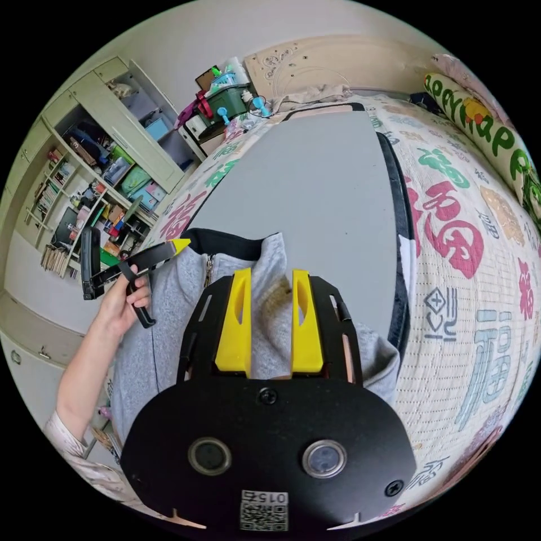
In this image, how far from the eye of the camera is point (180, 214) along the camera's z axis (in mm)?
506

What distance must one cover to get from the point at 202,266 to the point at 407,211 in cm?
36.0

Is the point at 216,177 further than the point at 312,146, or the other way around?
the point at 216,177

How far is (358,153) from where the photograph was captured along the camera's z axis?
272mm

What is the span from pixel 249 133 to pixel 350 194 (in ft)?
2.89

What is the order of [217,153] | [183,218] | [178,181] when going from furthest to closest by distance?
1. [178,181]
2. [217,153]
3. [183,218]

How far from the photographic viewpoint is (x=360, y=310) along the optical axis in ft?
0.52

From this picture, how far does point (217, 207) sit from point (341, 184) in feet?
0.97

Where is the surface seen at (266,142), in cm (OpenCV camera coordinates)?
(-1.8, -52.1, 48.9)

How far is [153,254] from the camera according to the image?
0.809ft

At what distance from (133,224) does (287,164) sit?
2.16 metres

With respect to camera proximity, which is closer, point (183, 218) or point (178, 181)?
point (183, 218)

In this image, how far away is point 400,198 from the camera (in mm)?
193

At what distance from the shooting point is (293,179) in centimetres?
30.6

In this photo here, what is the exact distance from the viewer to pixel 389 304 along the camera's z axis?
149 mm

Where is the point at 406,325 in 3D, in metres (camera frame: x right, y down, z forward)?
(0.150, 0.055, 0.133)

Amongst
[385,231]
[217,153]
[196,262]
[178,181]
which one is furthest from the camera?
[178,181]

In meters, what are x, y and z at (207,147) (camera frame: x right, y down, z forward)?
(-0.636, -1.290, 1.215)

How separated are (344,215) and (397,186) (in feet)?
0.45

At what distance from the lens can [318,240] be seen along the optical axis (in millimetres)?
219

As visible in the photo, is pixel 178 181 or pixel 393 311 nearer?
pixel 393 311

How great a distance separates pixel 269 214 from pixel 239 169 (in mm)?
294

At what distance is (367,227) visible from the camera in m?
0.20
